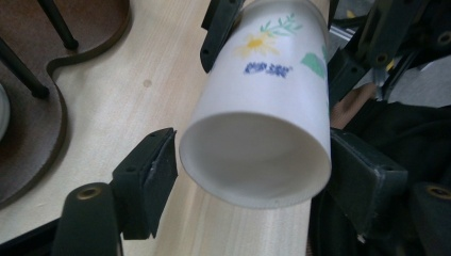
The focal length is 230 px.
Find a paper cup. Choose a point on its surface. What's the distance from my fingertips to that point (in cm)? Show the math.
Where the fingertips would meet: pixel (245, 143), depth ≈ 11.4 cm
Paper cup: pixel (255, 142), depth ≈ 7.7 cm
Forward = object depth − fingertip depth = 7.7 − 11.4 = -3.7 cm
Right of the fingertips ≈ 0.0 cm
Down from the fingertips ≈ -0.3 cm
Total distance = √(forward² + right² + down²) = √((-3.7)² + 0.0² + (-0.3)²) = 3.7 cm
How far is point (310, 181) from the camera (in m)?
0.083
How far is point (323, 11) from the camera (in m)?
0.264
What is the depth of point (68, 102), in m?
0.152
